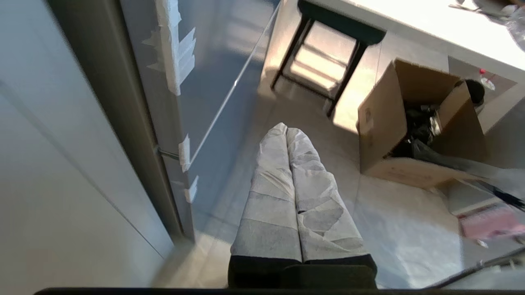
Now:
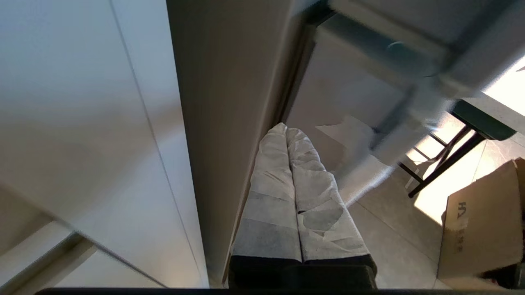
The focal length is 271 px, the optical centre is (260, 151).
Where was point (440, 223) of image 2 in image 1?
[356, 132]
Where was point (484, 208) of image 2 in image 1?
[381, 107]
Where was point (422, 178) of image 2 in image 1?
[333, 97]
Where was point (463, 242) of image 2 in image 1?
[372, 138]
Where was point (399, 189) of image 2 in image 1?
[318, 112]
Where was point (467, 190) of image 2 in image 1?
[368, 98]
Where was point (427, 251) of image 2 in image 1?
[349, 155]
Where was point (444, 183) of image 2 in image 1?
[352, 98]
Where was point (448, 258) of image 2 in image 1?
[365, 156]
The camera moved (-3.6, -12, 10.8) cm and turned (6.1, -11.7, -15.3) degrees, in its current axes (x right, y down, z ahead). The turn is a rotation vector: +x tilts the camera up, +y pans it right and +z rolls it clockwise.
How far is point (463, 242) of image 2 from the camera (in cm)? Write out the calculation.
In image 1: (372, 138)
Lens distortion: small
With the camera's turn undone = (372, 138) rotated by (-6.1, 11.7, 15.3) degrees = (440, 209)
Parallax in y = 209 - 242 = -33 px
Pixels from centre = 209 - 151 = 58 px
Depth = (focal length * move down - pixels from centre * move ahead) / parallax = (271 * (-12) - 58 * 10.8) / (-33) = (-3252 - 626.4) / (-33) = -3878.4 / (-33) = 117.5 cm
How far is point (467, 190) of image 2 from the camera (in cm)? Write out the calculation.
In image 1: (368, 98)
Lens distortion: small
With the camera's turn undone = (368, 98) rotated by (-6.1, 11.7, 15.3) degrees = (445, 164)
Parallax in y = 164 - 190 = -26 px
Pixels from centre = 164 - 151 = 13 px
Depth = (focal length * move down - pixels from centre * move ahead) / parallax = (271 * (-12) - 13 * 10.8) / (-26) = (-3252 - 140.4) / (-26) = -3392.4 / (-26) = 130.5 cm
